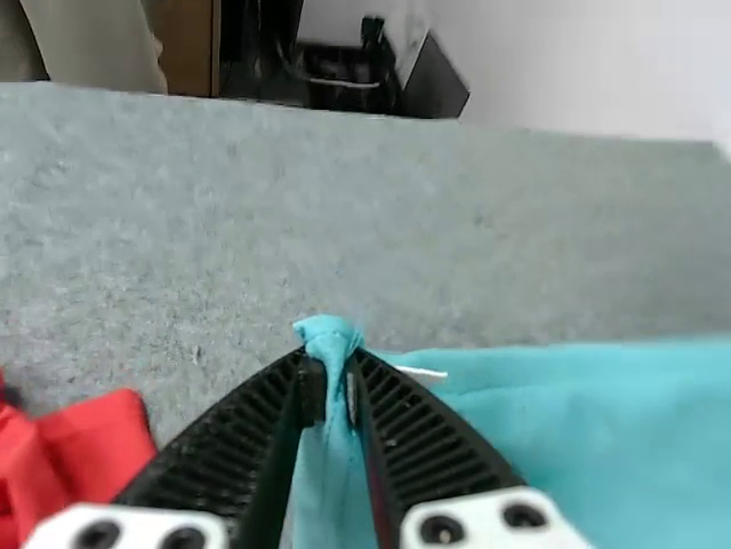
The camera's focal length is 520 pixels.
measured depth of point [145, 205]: 0.422 m
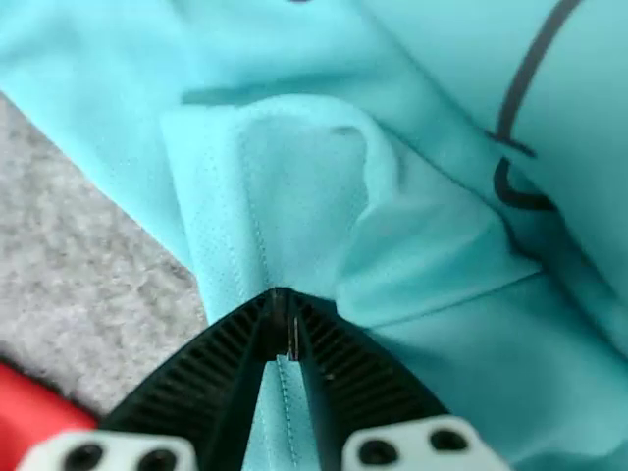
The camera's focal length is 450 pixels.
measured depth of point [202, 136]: 0.098 m
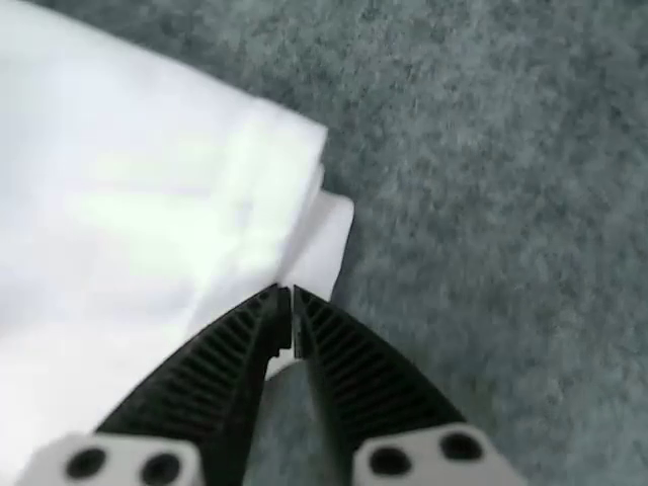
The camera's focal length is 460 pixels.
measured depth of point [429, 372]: 0.159 m
